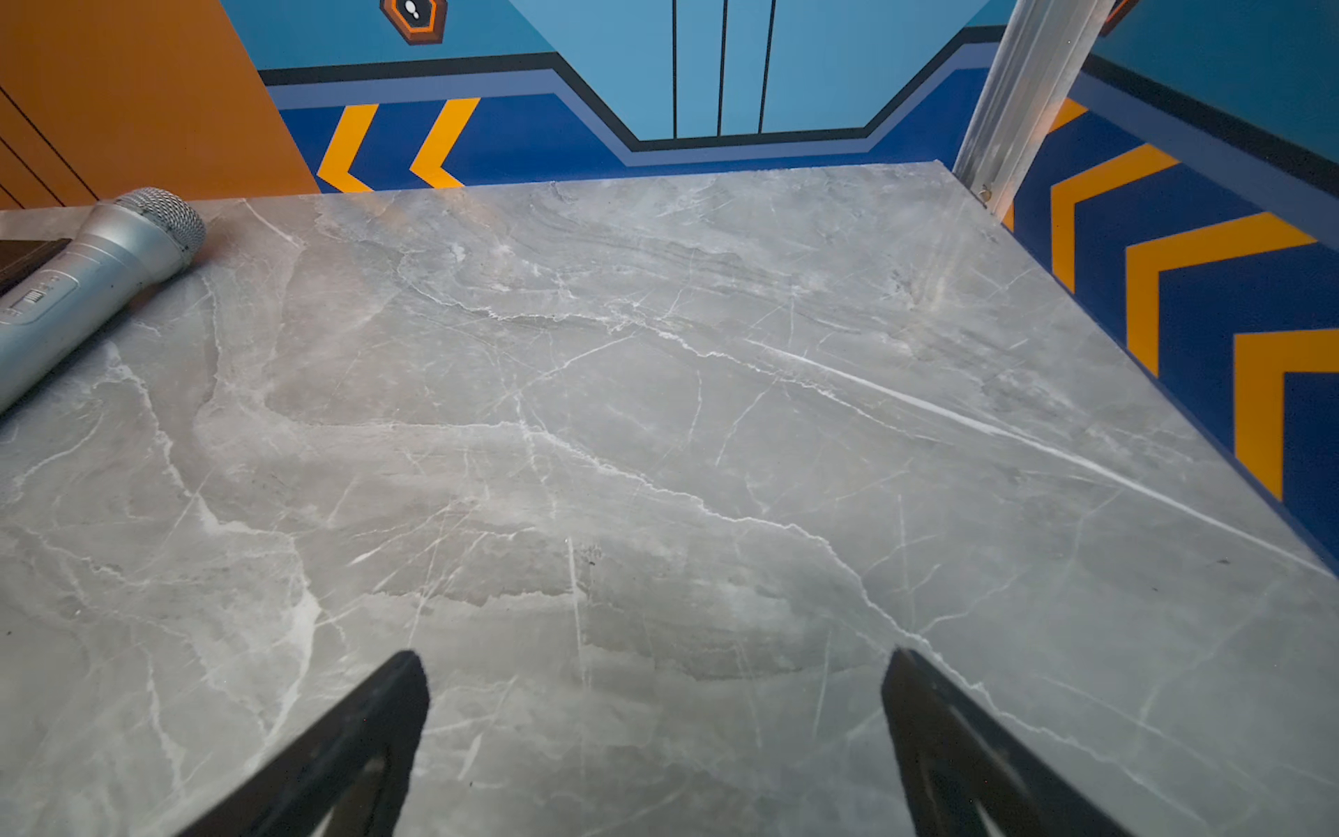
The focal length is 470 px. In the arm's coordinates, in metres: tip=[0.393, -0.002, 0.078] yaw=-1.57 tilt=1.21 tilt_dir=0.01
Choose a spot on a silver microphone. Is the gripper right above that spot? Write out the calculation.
Silver microphone: at (141, 234)
Spot straight below the gripper: (659, 740)
Offset right in the image ~ -0.316 m
Offset up in the image ~ 0.247 m
Image right, in the arm's axes = (cos(yaw), sin(yaw)) = (cos(-1.57), sin(-1.57)) = (0.001, -1.000)
Image up, in the arm's axes = (-sin(yaw), cos(yaw)) = (1.000, 0.001)
Move = offset right * image right + offset up * image up = -0.316 * (0.001, -1.000) + 0.247 * (1.000, 0.001) = (0.247, 0.316) m
New position = tip + move = (0.393, -0.002) + (0.247, 0.316) = (0.640, 0.314) m
Length of the move = sqrt(0.247**2 + 0.316**2) = 0.401 m
Lined up (within 0.02 m)? 0.401 >= 0.02, so no
